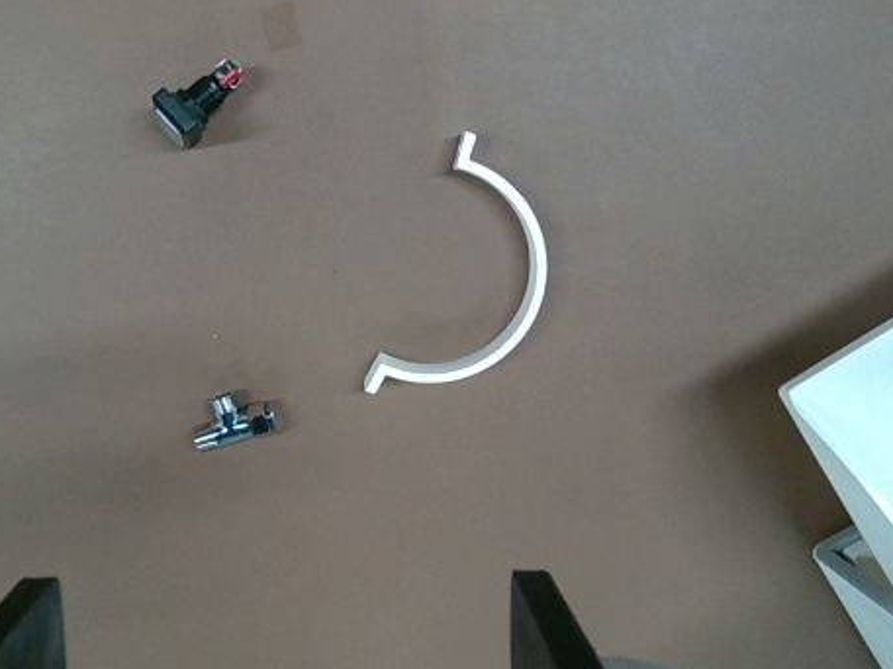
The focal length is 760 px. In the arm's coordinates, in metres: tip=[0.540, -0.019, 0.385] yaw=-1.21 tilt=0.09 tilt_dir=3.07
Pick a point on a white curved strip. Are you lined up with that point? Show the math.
White curved strip: at (386, 364)
Going straight down, the gripper lands at: (344, 300)
Gap right in the picture ≈ 0.029 m
Gap up in the picture ≈ -0.044 m
Picture right, in the arm's axes = (cos(yaw), sin(yaw)) = (cos(-1.21), sin(-1.21)) = (0.353, -0.936)
Picture up, in the arm's axes = (-sin(yaw), cos(yaw)) = (0.936, 0.353)
Move = gap right · picture right + gap up · picture up = 0.029 · (0.353, -0.936) + (-0.044) · (0.936, 0.353) = (-0.031, -0.043) m
New position = tip + move = (0.540, -0.019) + (-0.031, -0.043) = (0.509, -0.062) m
Length of the move = √((-0.031)² + (-0.043)²) = 0.053 m
Lined up (within 0.02 m)? 0.053 ≥ 0.02, so no
